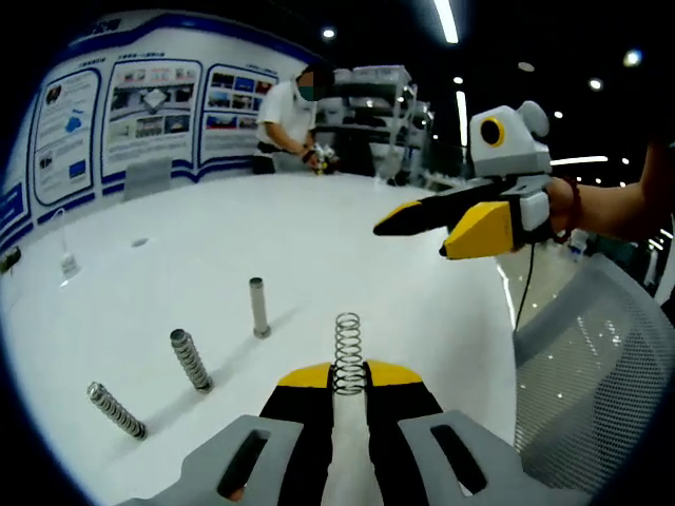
### How far are the spot at pixel [327, 200] and the spot at pixel [498, 353] from each other? [metres] Tell me briefly.
Somewhere around 0.65 m.

### Which is nearer to the camera, would you say: the bare pin at [258, 306] or the spot at pixel [152, 227]? Tell me briefly.
Pretty sure it's the bare pin at [258, 306].

### Which is the more faraway one, the spot at pixel [498, 353] or the spot at pixel [238, 250]? Tell me briefly.
The spot at pixel [238, 250] is farther.

### The spot at pixel [264, 354] and the spot at pixel [403, 335]: which one is nearer to the camera? Tell me briefly.
The spot at pixel [264, 354] is nearer.

### what is distance of the spot at pixel [460, 150] to the camera
[metres] Tell me briefly.
4.10 m or so.

### Determine the distance from the bare pin at [258, 306] to the spot at pixel [152, 227]. [metres] Tell me briefly.
I get 0.44 m.

### How far apart, point to point, are the spot at pixel [460, 150] and the spot at pixel [238, 250]? [metres] Tell me briefly.
roughly 5.28 m

### please estimate depth for the spot at pixel [327, 200]
[metres] Tell me briefly.
The spot at pixel [327, 200] sits about 0.72 m away.

